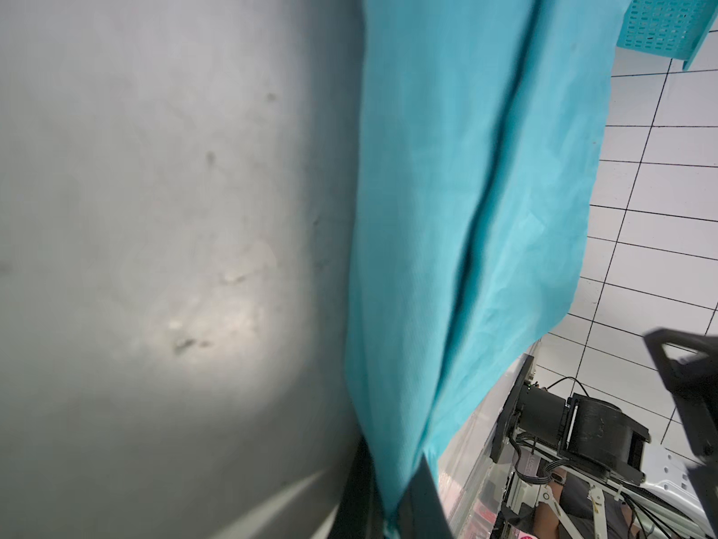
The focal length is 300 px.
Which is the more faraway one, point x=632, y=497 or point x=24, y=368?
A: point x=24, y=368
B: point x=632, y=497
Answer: B: point x=632, y=497
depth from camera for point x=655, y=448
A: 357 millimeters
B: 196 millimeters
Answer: A: 357 millimeters
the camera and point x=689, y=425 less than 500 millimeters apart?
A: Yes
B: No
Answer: A: Yes
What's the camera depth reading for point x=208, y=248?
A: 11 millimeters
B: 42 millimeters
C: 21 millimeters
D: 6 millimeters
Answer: B: 42 millimeters
